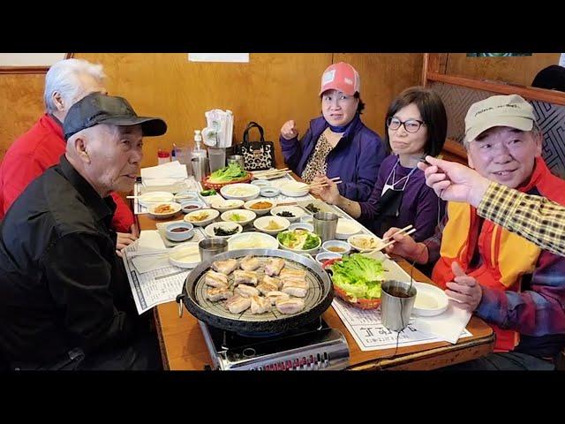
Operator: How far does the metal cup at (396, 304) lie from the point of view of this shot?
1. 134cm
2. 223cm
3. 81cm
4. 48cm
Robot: 1.
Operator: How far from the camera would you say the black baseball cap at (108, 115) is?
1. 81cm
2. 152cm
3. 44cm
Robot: 2.
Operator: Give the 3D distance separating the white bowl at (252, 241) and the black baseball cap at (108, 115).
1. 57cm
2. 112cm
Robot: 1.
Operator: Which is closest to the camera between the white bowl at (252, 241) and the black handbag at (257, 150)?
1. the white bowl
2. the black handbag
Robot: 1.
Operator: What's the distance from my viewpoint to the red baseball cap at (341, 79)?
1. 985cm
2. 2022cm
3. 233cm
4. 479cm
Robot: 3.
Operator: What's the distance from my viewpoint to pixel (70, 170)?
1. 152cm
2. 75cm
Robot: 1.
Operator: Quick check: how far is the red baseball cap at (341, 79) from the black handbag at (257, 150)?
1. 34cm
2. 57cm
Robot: 2.
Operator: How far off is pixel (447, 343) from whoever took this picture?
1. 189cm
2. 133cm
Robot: 2.
